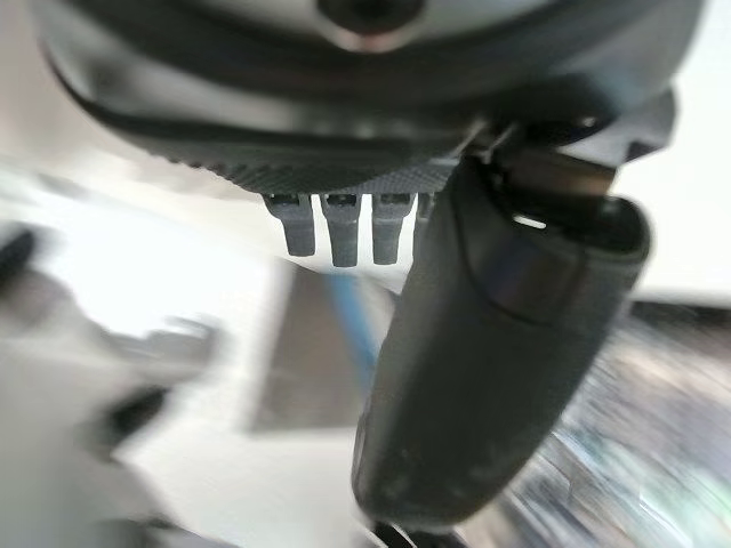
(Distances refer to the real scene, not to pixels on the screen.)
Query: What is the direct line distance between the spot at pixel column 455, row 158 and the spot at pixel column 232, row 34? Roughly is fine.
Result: Somewhere around 4 cm.
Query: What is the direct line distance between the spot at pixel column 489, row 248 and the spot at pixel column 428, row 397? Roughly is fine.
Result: Somewhere around 3 cm.
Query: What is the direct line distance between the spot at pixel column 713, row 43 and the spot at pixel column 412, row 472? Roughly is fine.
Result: Somewhere around 22 cm.
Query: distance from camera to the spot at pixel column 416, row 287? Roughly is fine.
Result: About 7 cm from the camera.
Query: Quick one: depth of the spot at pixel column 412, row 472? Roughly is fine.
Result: I'd say 8 cm.
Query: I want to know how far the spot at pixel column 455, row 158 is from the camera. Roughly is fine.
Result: About 6 cm from the camera.
